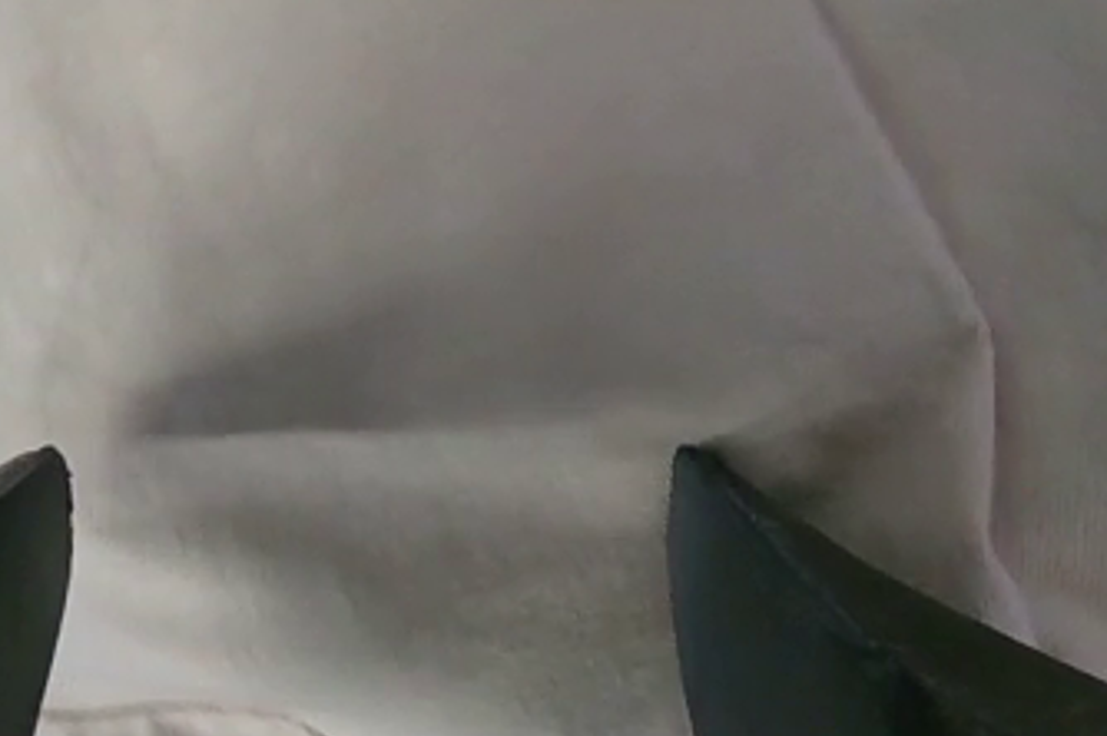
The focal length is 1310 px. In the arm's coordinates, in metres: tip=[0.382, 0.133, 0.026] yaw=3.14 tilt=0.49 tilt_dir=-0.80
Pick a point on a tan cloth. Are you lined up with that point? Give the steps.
Tan cloth: pixel (366, 38)
Going straight down, the gripper lands at: (397, 435)
Error right in the picture ≈ -0.004 m
Error up in the picture ≈ 0.048 m
Picture right, in the arm's axes = (cos(yaw), sin(yaw)) = (cos(3.14), sin(3.14)) = (-1.000, 0.002)
Picture up, in the arm's axes = (-sin(yaw), cos(yaw)) = (-0.002, -1.000)
Move = error right * picture right + error up * picture up = -0.004 * (-1.000, 0.002) + 0.048 * (-0.002, -1.000) = (0.004, -0.048) m
Target = tip + move = (0.382, 0.133) + (0.004, -0.048) = (0.386, 0.085) m
Length of the move = sqrt(0.004^2 + (-0.048)^2) = 0.048 m
Lined up (within 0.02 m)? 0.048 >= 0.02, so no
